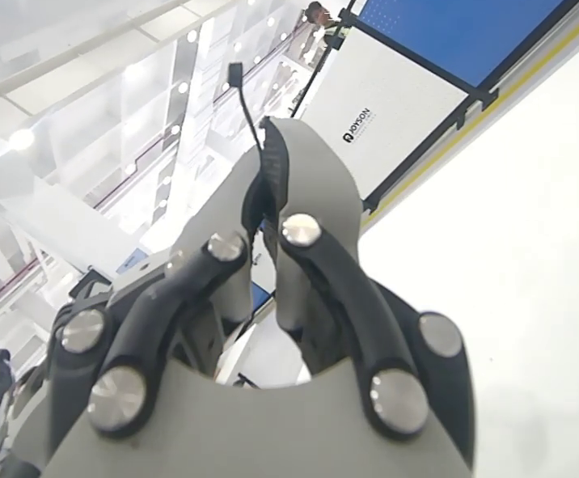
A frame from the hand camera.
Input: Judging from the image, how far is the spot at pixel <95, 86> from the spot at pixel <4, 332>? (Unit: m)
Output: around 6.94 meters
Input: camera to the spot at pixel <95, 86> distance pls
(Unit: m)
Output: around 6.74 meters
Input: Camera-to-spot at pixel <446, 275> range? (Unit: m)
Output: around 0.37 meters
Input: Of the spot at pixel <362, 69> and the spot at pixel <387, 17>, which has the smaller depth?
Output: the spot at pixel <387, 17>
